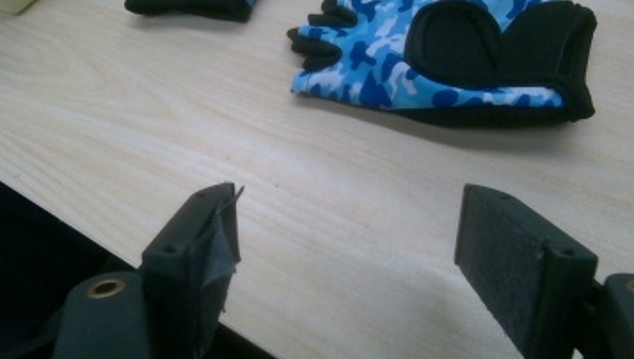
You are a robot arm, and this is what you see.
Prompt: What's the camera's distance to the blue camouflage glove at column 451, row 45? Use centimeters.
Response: About 16.3 cm.

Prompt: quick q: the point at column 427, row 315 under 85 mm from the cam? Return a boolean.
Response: False

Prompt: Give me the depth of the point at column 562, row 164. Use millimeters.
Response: About 142 mm.

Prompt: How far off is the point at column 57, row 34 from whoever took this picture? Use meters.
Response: About 0.218 m.

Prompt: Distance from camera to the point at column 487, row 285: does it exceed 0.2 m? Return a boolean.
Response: False

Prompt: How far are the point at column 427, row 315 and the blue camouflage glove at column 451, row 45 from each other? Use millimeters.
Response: About 110 mm.

